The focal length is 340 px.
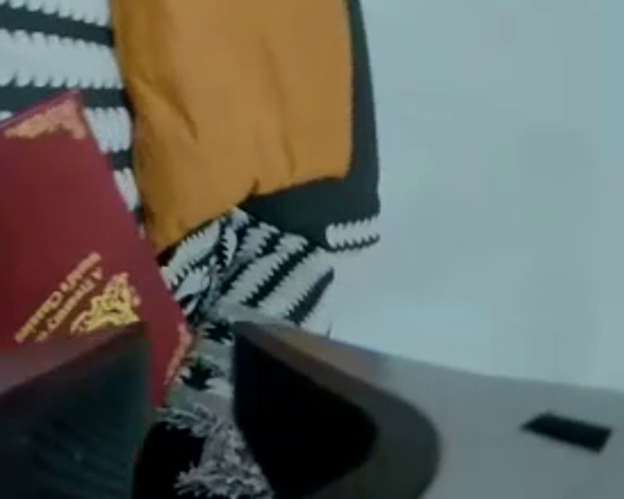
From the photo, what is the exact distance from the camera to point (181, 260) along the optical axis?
39.9 cm

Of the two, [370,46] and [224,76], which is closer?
[224,76]

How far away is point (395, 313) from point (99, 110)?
2.424 ft

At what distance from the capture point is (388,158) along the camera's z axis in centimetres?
64.6

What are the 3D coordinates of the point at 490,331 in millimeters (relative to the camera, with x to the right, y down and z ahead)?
(414, 198, 827)

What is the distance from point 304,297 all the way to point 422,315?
1.324 ft

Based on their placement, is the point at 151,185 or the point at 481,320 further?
the point at 481,320

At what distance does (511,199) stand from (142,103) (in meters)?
0.683

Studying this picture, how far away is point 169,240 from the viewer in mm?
346

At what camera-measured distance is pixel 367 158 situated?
0.618 metres

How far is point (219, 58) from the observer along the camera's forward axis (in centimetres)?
27.4

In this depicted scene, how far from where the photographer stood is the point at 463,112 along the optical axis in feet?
1.956

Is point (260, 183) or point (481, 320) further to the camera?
point (481, 320)

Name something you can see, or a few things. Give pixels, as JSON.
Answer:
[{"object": "book", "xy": [3, 247]}]

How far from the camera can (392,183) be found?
0.671 metres

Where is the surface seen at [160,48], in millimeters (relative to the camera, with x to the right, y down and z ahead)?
(-123, -169, 237)

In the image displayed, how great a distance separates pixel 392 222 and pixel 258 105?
44.5 centimetres

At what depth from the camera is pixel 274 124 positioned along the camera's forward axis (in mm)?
362
